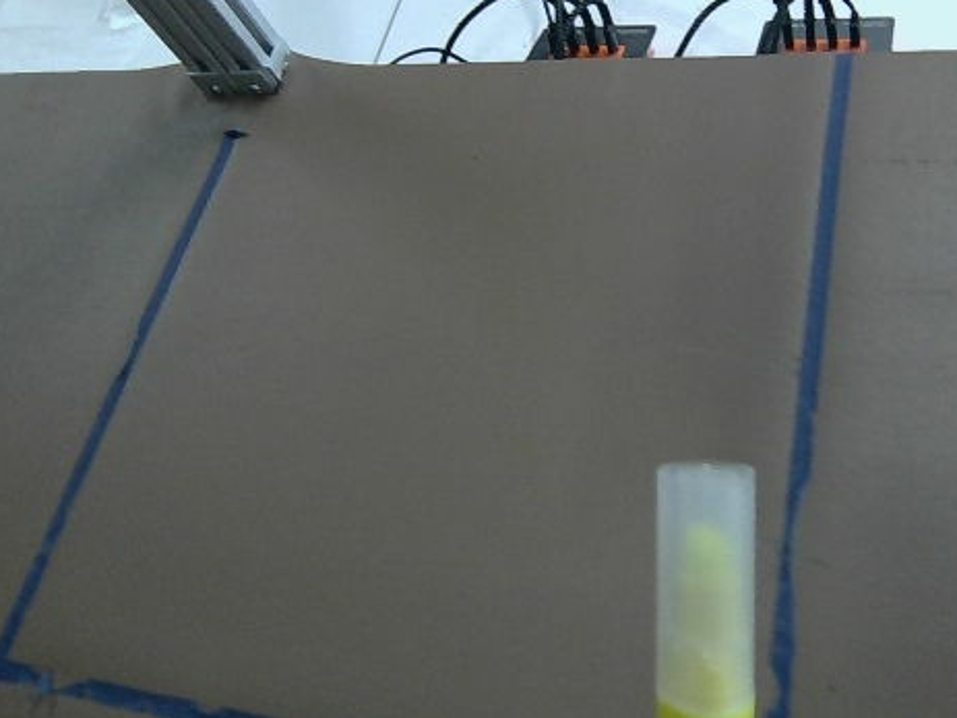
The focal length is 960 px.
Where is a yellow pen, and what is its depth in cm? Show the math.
Location: (705, 497)
Opposite edges: (658, 617), (753, 617)
Size in pixels = 753 - 658 = 95 px
True size ≈ 1.4 cm
Distance from the camera = focal length · true size / size in pixels = 960 · 1.4 / 95 = 14.1 cm
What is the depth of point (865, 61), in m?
0.553
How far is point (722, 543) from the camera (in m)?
0.142
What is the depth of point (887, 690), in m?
0.390
